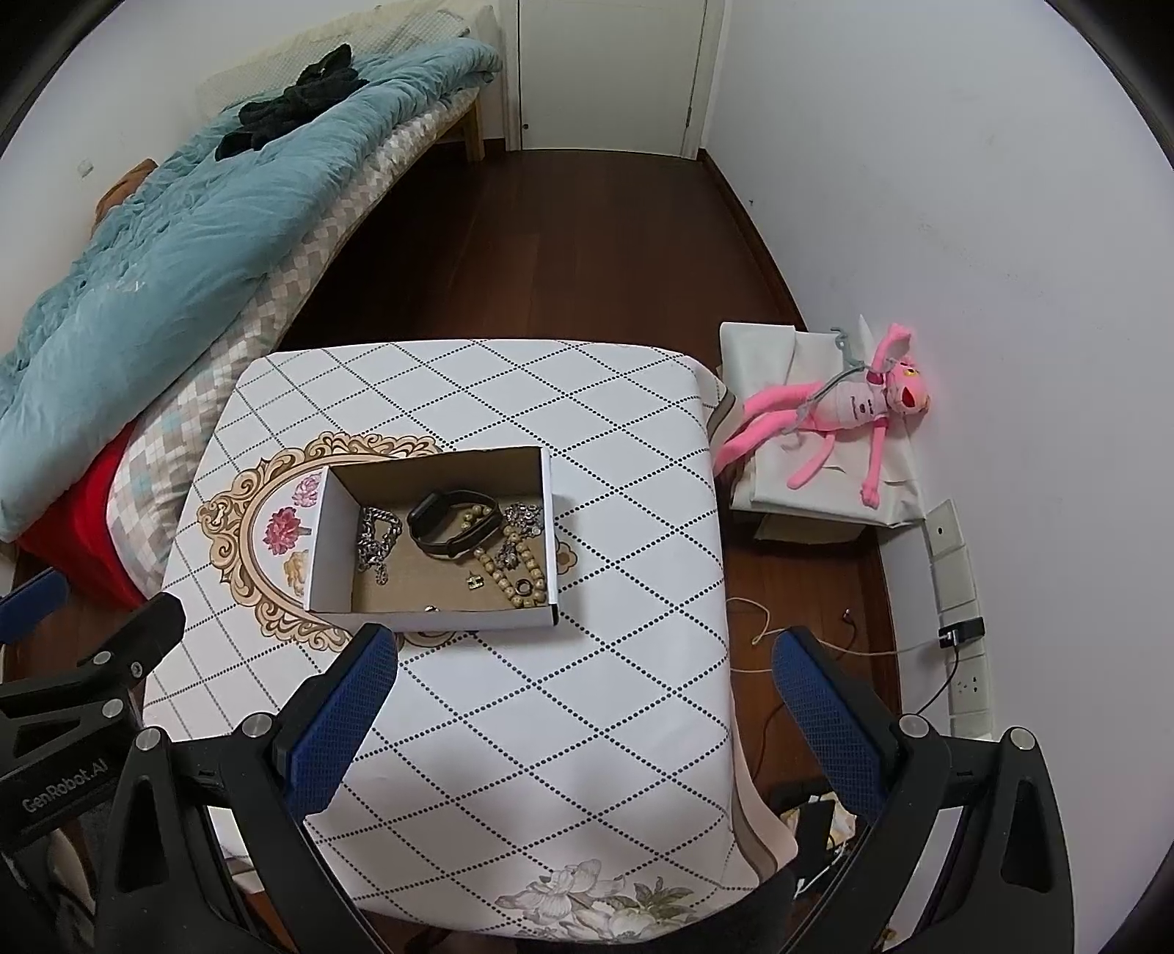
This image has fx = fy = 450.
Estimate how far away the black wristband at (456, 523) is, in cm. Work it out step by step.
Physical size ≈ 5.4 cm
Edges: (435, 491), (473, 548)
Size in the image = sqrt((473 - 435)^2 + (548 - 491)^2) = 69 px
Depth = focal length * physical size / size in the image = 450 * 5.4 / 69 = 35.2 cm
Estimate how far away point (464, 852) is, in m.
0.250
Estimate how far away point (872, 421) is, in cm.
66.6
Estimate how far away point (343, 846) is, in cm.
23.9
